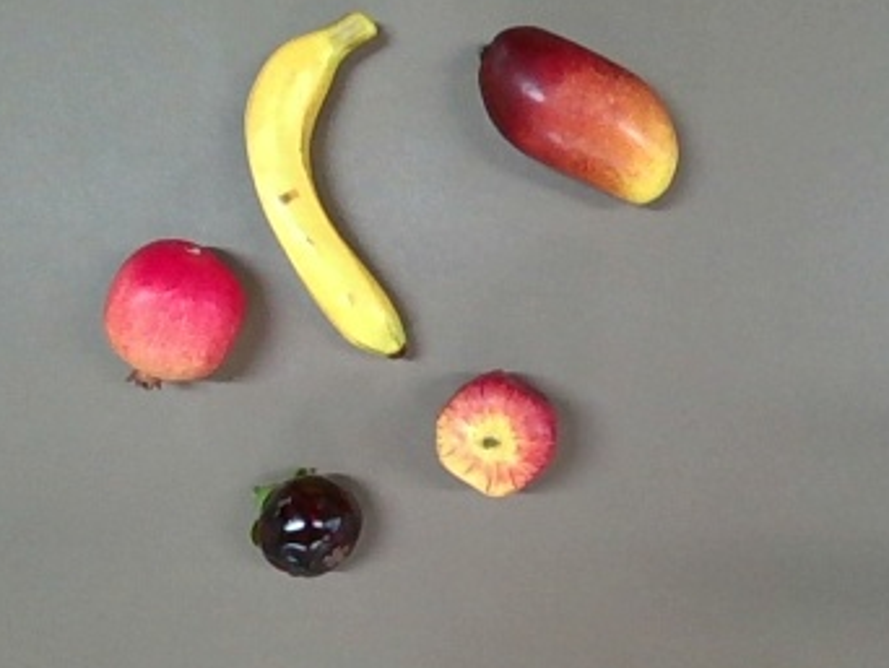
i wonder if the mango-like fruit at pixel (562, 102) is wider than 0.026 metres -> Yes
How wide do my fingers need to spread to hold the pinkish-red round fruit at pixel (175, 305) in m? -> 0.074
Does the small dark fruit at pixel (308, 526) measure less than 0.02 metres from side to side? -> No
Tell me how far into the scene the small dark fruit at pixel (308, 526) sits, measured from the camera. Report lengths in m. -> 0.577
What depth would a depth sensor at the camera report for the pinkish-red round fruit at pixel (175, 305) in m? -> 0.542
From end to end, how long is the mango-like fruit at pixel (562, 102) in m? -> 0.117
